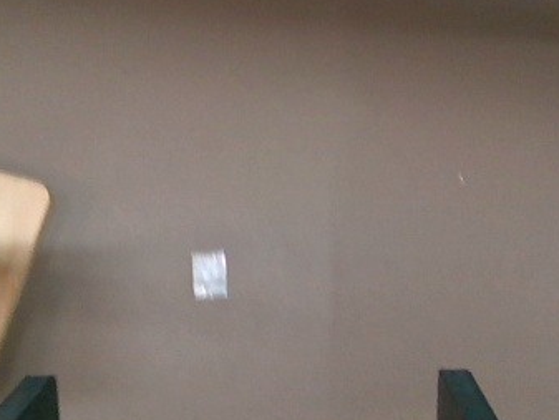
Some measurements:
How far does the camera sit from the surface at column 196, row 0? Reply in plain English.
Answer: From the viewpoint of this photo, the surface at column 196, row 0 is 0.529 m away.
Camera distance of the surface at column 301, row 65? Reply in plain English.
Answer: The surface at column 301, row 65 is at a depth of 0.529 m.
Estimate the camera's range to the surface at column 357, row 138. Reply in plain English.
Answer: The camera sees the surface at column 357, row 138 at a depth of 0.521 m.
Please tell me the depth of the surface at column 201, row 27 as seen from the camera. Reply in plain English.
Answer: The depth at the surface at column 201, row 27 is 0.524 m.
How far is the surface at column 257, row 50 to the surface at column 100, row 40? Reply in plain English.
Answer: As the crow flies, the surface at column 257, row 50 to the surface at column 100, row 40 is 0.128 m.
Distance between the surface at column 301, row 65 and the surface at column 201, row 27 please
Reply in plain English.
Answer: A string stretched from the surface at column 301, row 65 to the surface at column 201, row 27 would measure 0.089 m.
